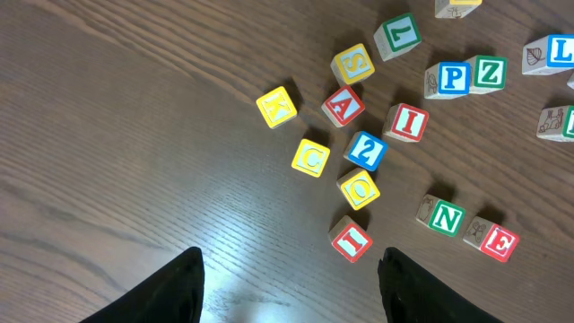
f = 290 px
Q1. if the blue-lettered cube seen at x=368, y=148 stays where it is, does the gripper have to go left to line up with it?
(a) Yes
(b) No
A1. (b)

Q2. Given that the yellow block seen at x=275, y=106 won't move, must the blue-lettered cube seen at x=368, y=148 go left or right to reach it?
(a) left
(b) right
A2. (a)

Q3. In the picture, is the green-R wooden cube seen at x=489, y=65 further left or further right than the blue-lettered cube seen at x=368, y=148?
(a) left
(b) right
A3. (b)

